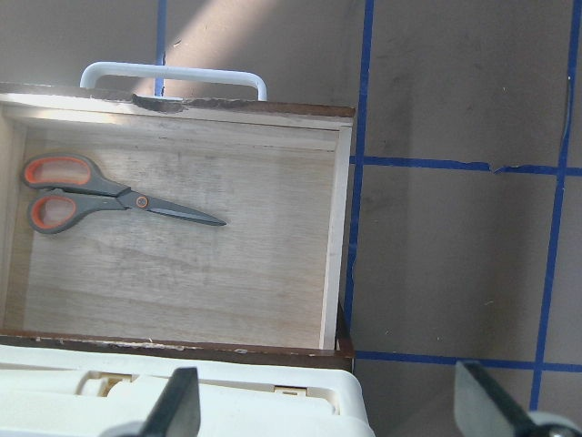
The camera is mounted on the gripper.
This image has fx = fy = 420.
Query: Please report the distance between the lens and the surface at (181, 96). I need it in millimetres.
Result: Maybe 498 mm.
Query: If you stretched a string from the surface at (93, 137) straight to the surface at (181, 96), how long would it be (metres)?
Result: My estimate is 0.132 m.
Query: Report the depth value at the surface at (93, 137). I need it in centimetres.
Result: Around 40.0 cm.
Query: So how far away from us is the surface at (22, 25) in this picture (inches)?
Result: Roughly 19.6 in from the viewpoint.
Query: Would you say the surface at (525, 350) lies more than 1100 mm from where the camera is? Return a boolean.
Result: False
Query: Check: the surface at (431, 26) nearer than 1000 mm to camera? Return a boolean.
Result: True
